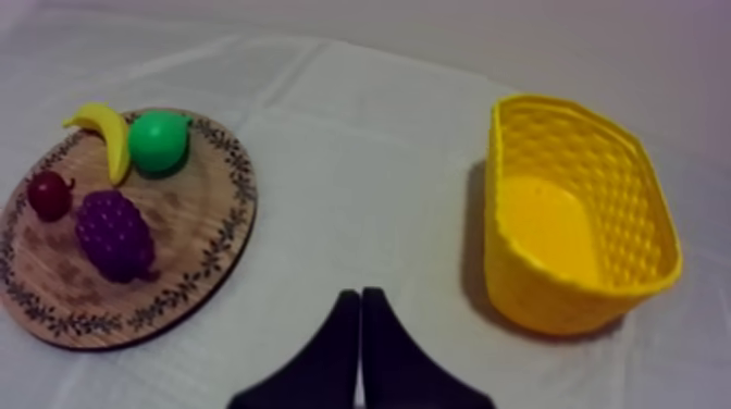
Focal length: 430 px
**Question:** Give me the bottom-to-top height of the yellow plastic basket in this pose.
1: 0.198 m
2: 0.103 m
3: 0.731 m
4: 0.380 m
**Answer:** 2

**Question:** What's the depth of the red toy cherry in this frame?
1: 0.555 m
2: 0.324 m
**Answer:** 2

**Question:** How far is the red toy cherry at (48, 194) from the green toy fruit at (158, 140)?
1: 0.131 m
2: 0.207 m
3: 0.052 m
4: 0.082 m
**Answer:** 1

